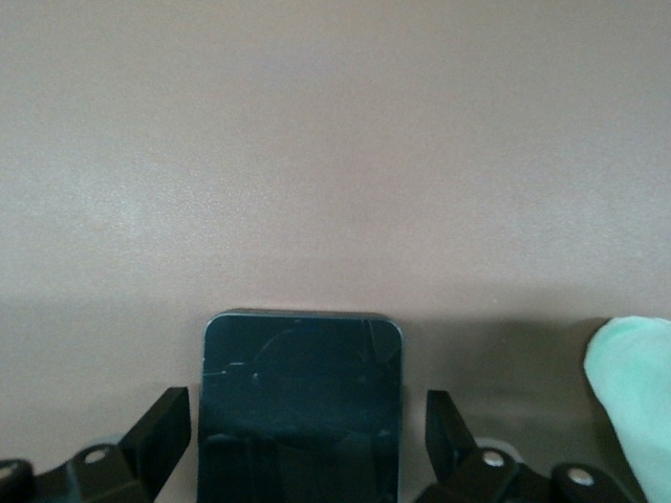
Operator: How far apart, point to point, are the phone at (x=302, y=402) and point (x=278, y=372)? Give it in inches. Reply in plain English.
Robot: About 0.6 inches.
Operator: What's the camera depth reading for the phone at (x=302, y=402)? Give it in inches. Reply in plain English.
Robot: Roughly 5.8 inches.
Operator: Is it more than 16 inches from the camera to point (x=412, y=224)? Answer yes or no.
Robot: No
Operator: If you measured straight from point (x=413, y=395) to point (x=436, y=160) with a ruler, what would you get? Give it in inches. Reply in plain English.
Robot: I get 3.8 inches.
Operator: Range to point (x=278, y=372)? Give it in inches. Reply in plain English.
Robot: Close to 5.9 inches.
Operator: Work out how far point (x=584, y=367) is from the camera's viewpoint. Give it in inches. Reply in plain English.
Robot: That's 6.4 inches.
